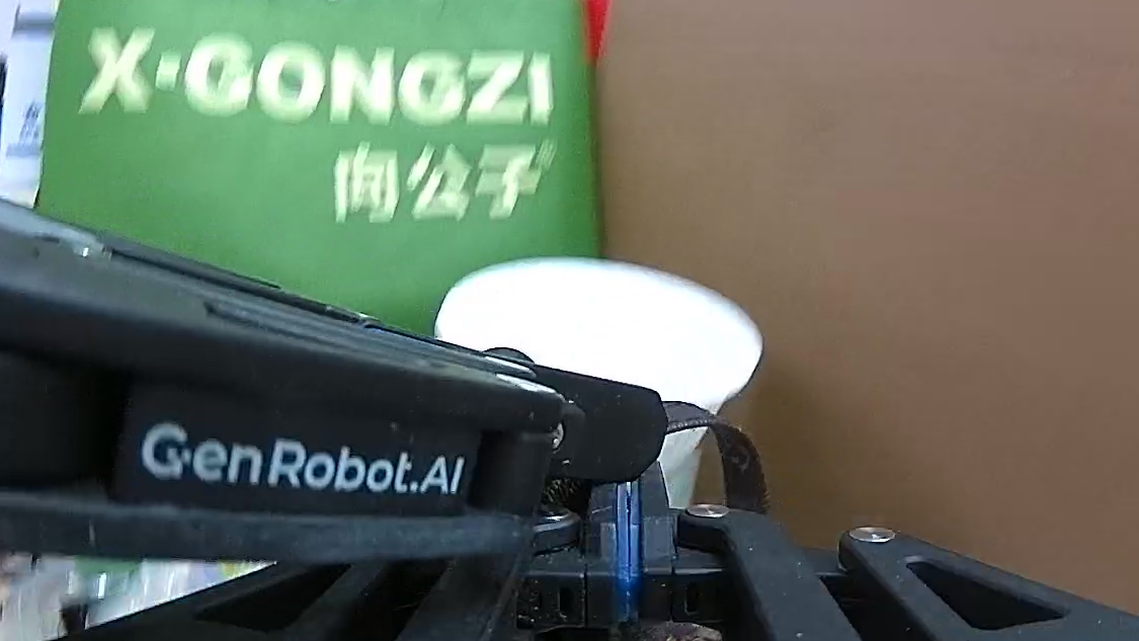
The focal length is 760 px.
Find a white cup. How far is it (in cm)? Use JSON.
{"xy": [622, 322], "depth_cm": 31.2}
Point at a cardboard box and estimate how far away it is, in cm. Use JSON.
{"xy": [1010, 58], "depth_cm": 24.9}
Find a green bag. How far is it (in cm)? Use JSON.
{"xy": [386, 140], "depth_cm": 35.3}
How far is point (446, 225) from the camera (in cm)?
36.6
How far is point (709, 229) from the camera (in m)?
0.363
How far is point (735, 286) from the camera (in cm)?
35.3
